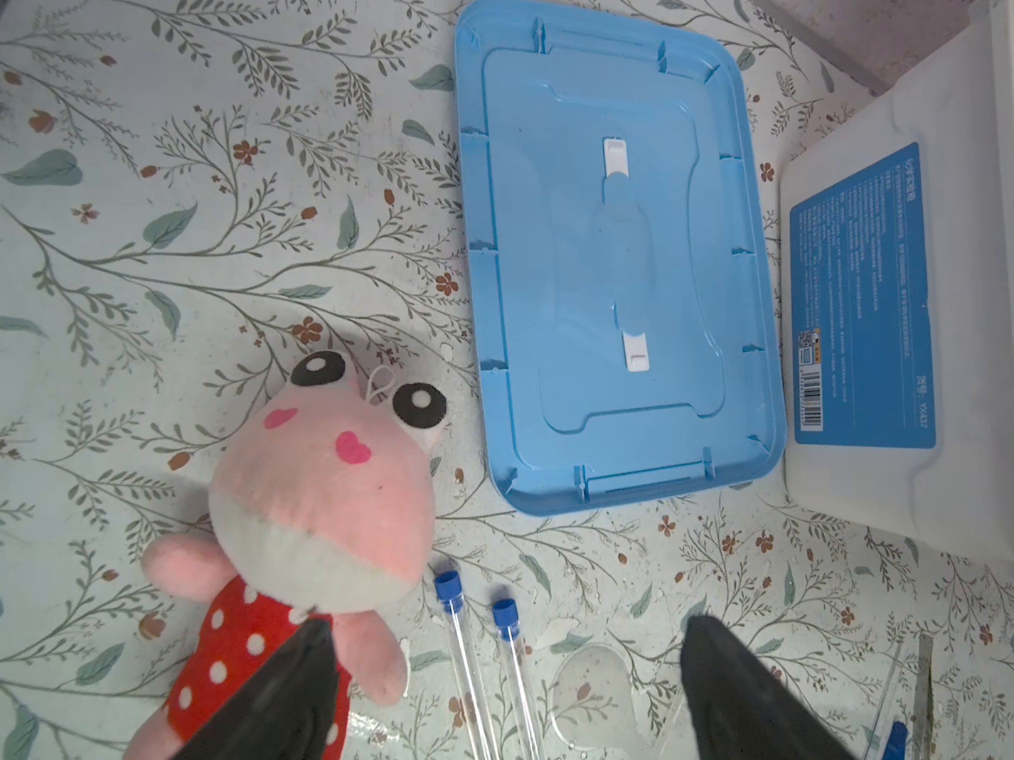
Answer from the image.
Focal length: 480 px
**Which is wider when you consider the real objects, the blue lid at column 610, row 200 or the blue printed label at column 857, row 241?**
blue lid

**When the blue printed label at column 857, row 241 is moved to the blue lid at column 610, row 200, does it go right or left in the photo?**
left

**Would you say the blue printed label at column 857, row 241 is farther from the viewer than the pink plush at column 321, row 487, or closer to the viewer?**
farther

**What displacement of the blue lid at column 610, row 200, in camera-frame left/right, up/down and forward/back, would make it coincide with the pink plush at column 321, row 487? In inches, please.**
left: 6.0, down: 6.5 and back: 6.0

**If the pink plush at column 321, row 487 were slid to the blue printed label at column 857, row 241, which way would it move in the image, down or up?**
up

